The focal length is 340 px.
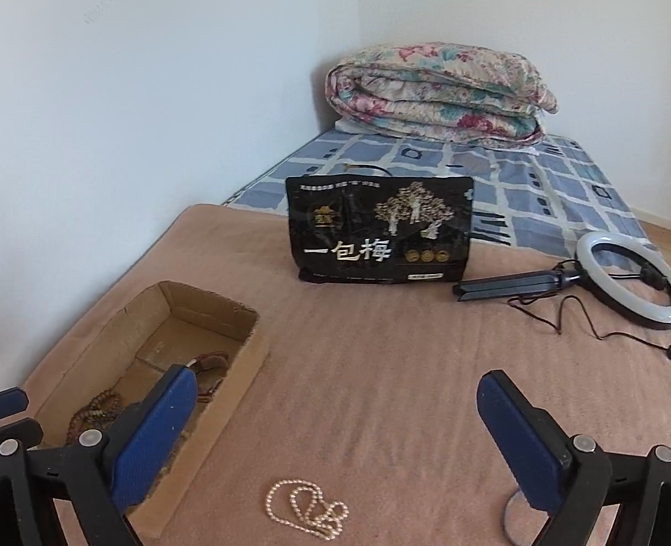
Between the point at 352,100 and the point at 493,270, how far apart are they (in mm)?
786

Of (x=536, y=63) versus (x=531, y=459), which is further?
(x=536, y=63)

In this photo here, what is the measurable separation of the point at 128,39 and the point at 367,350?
606 millimetres

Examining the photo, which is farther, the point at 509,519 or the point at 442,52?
the point at 442,52

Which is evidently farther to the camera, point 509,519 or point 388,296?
point 388,296

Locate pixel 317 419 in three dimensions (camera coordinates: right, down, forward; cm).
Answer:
(-1.8, 14.3, 31.0)

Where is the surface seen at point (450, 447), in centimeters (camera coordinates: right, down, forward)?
(10.7, 16.3, 27.5)

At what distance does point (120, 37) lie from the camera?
369 millimetres

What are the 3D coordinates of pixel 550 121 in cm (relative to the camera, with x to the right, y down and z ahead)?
(95.9, -66.8, 117.6)

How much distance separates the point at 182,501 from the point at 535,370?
39.4cm

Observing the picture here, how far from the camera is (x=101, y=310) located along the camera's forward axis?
43.4cm

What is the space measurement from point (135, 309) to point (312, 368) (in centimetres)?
23.0

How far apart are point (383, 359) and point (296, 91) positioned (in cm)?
87.3

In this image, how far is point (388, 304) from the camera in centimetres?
43.3

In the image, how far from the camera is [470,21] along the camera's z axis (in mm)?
1052

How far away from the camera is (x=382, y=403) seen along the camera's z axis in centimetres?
32.0

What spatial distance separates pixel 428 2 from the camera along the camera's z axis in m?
1.058

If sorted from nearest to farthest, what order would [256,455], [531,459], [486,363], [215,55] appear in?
[531,459]
[256,455]
[486,363]
[215,55]

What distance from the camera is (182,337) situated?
38.8 cm

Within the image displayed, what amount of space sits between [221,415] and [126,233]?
1.302 ft

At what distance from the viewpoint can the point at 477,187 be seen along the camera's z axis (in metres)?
0.732

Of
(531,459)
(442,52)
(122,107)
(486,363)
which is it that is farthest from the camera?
(442,52)

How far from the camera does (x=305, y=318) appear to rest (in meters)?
0.420
